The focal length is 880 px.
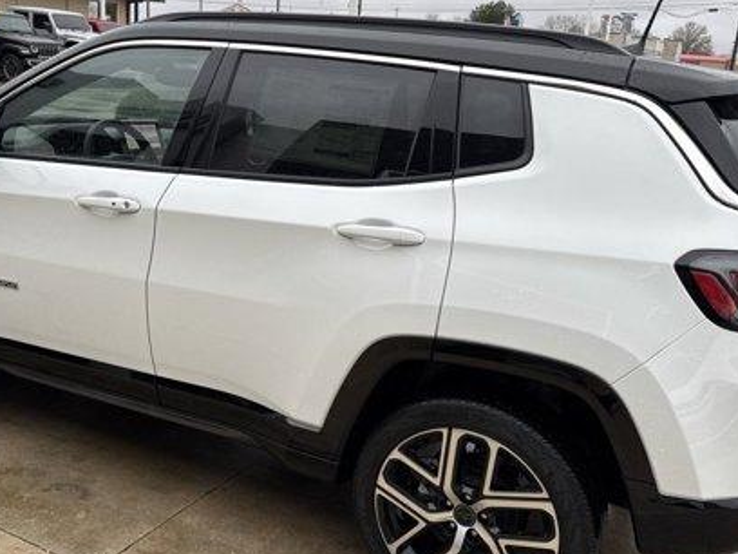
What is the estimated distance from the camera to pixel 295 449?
2887 millimetres

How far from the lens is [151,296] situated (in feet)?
9.88

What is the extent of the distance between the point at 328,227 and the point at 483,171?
49 centimetres

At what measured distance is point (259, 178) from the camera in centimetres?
287

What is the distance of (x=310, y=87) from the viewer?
9.50ft

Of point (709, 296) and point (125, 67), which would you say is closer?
point (709, 296)

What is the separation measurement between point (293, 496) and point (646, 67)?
205 centimetres

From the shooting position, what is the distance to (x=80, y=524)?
3098 millimetres

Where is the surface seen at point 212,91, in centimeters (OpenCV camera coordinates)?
(-54, -64, 304)

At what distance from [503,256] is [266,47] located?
1.15 meters

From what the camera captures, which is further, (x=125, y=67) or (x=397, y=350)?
(x=125, y=67)

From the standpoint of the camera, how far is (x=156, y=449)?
12.3 feet

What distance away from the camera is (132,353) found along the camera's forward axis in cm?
314

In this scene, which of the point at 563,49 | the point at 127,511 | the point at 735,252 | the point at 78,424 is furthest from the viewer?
the point at 78,424

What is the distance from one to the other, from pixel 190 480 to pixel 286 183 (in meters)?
1.39

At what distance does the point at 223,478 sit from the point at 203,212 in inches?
48.5

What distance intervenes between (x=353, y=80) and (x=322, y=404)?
3.40ft

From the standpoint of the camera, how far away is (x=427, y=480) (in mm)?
2655

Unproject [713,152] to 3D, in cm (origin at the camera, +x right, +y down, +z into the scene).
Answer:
(91, -33, 238)

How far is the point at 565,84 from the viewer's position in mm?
2513

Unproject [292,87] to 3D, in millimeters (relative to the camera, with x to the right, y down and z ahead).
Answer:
(-257, -627, 2928)

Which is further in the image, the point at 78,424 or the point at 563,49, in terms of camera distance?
the point at 78,424

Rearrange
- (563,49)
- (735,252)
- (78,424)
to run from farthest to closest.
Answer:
(78,424) → (563,49) → (735,252)
